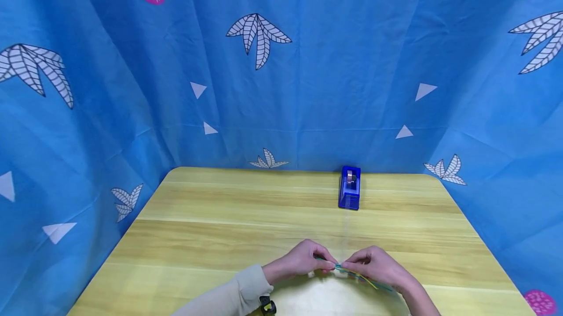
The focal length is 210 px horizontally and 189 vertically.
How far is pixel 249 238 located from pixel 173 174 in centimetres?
43.0

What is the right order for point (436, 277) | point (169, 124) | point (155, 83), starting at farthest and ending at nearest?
point (169, 124) > point (155, 83) > point (436, 277)

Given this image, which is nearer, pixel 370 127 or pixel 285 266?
pixel 285 266

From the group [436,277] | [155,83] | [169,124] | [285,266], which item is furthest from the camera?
[169,124]

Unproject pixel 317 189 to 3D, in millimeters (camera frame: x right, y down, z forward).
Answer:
(130, 122, 740)

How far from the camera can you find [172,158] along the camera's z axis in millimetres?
820

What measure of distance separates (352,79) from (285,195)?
43.7cm

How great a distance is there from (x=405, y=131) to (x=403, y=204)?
0.262m

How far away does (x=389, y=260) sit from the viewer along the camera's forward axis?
1.457ft

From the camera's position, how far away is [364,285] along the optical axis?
19.41 inches

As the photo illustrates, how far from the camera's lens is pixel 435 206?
2.228 feet

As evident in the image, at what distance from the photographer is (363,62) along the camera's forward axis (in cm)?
52.0

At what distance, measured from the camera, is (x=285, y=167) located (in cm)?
79.9

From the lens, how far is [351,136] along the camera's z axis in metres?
0.670

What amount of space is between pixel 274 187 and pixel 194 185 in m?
0.285

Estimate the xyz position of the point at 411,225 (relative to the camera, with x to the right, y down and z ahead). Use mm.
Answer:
(386, 220, 626)

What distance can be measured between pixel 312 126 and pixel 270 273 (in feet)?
1.446

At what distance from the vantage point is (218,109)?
2.131 feet

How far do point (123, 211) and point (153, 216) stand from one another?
0.093 m

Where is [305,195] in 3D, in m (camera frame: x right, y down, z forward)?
(0.086, 0.141, 0.723)

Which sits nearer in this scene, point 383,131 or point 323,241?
point 323,241

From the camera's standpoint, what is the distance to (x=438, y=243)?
57.4 centimetres

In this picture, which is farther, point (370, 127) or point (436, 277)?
point (370, 127)
